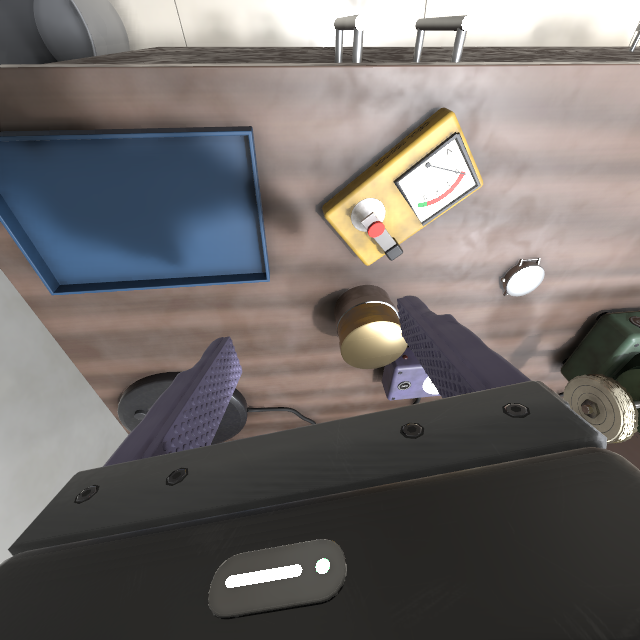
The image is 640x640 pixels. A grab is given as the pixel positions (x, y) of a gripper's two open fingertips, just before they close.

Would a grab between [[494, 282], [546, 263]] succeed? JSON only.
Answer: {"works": true}

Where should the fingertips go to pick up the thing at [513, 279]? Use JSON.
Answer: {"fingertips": [[491, 298], [551, 252]]}

